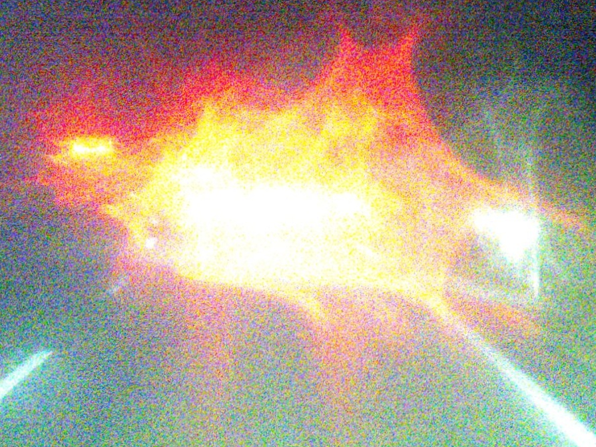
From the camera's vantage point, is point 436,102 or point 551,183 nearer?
point 551,183

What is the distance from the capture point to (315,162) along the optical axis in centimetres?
2666

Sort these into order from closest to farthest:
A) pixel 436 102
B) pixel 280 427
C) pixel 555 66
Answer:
pixel 280 427, pixel 555 66, pixel 436 102

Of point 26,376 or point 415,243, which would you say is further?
point 415,243

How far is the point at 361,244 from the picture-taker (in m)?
26.7

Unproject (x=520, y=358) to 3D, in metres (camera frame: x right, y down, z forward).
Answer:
(1.73, 1.04, 17.71)

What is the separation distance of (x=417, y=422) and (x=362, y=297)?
508 inches

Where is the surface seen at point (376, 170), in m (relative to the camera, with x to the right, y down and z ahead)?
(0.93, -0.62, 26.77)

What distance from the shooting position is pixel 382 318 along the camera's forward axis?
2659 centimetres

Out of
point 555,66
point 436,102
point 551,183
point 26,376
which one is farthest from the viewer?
point 436,102

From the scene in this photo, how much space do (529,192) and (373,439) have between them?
12.8 m

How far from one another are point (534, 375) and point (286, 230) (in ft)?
34.5

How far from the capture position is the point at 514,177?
25.3m

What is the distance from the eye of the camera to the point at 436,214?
87.5 feet

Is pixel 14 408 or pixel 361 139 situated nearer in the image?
pixel 14 408

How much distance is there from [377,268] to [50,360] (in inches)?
387

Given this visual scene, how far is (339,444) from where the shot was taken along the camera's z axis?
12551 mm

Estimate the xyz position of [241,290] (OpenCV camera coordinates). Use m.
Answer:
(-0.67, 0.78, 26.80)

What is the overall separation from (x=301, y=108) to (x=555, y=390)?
11724 mm

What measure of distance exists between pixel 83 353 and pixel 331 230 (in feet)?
30.1

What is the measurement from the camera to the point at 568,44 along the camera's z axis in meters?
51.0

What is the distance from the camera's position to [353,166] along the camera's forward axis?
87.6 ft

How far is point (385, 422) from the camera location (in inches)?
540
